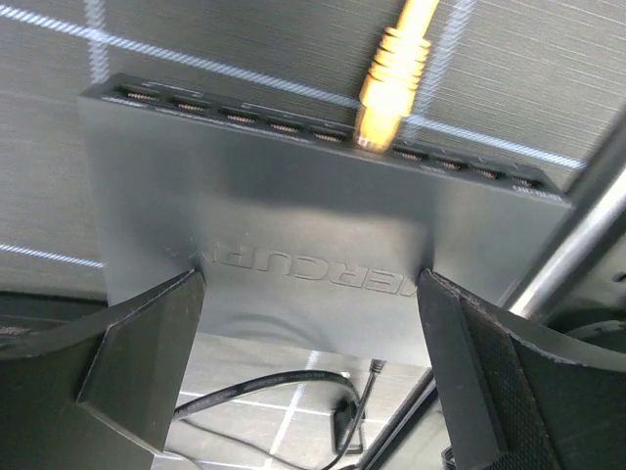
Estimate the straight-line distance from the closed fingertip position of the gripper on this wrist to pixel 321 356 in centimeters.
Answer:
8.9

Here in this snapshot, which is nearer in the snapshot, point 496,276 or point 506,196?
point 506,196

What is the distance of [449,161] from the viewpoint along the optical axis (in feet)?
0.44

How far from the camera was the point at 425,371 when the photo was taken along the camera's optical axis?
9.14 inches

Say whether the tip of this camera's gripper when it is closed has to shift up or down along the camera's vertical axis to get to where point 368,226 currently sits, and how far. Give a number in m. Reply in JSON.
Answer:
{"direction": "up", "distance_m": 0.021}

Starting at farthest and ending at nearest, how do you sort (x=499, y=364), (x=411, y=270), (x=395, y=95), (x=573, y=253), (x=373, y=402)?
(x=373, y=402) → (x=573, y=253) → (x=411, y=270) → (x=395, y=95) → (x=499, y=364)

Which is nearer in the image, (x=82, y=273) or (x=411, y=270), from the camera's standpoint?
(x=411, y=270)

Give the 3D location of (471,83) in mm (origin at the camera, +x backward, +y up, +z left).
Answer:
(-128, 51, -53)

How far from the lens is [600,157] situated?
14.4 centimetres

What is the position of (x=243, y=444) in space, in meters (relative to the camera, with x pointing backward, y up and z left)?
(-0.292, -0.161, 0.055)

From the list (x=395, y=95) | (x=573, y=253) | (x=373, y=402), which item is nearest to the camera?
(x=395, y=95)

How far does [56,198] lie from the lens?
0.16 metres

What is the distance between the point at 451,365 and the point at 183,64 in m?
0.13

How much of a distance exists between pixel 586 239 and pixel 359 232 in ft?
0.35

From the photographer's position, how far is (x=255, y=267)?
5.66 inches

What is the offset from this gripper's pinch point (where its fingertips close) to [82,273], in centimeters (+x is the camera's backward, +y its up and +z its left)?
(-3.4, -0.1, 10.9)

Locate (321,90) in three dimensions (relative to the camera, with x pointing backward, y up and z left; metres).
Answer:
(-0.130, 0.049, -0.002)

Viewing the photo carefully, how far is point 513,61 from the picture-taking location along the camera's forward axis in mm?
123

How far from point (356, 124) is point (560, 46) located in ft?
0.23

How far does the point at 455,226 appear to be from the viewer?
0.13 meters

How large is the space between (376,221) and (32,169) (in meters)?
0.14

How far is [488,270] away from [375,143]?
0.07 metres

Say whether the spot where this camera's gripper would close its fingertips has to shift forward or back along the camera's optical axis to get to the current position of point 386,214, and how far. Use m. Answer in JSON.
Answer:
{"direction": "back", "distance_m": 0.020}

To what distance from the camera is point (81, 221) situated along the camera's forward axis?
0.16 m

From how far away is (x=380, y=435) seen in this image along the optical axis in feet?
0.93

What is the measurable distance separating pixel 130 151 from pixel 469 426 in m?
0.12

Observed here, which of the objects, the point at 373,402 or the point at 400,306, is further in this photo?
the point at 373,402
